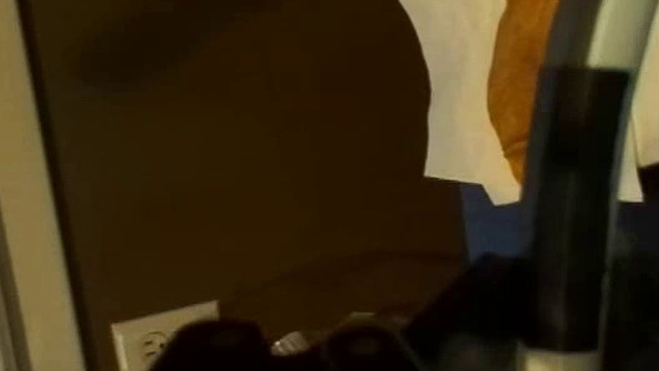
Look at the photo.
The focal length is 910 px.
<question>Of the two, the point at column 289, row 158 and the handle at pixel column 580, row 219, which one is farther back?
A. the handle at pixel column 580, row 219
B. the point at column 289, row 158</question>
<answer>B. the point at column 289, row 158</answer>
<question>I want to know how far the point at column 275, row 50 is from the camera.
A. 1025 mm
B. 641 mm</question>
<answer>A. 1025 mm</answer>
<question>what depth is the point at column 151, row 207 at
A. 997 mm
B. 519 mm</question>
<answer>A. 997 mm</answer>
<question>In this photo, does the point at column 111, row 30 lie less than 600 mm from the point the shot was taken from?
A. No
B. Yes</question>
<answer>A. No</answer>
